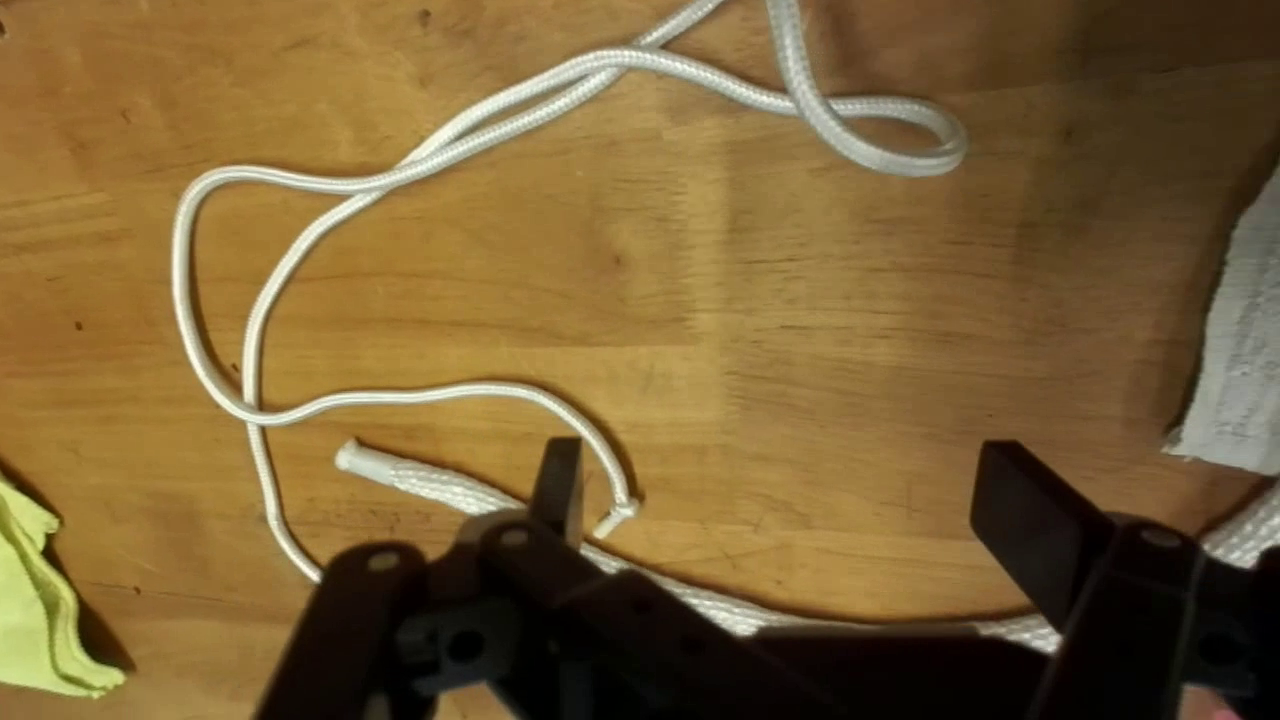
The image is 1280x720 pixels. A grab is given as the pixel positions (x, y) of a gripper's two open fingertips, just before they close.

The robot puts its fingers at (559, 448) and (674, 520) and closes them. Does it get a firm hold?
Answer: Yes

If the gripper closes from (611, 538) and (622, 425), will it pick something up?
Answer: No

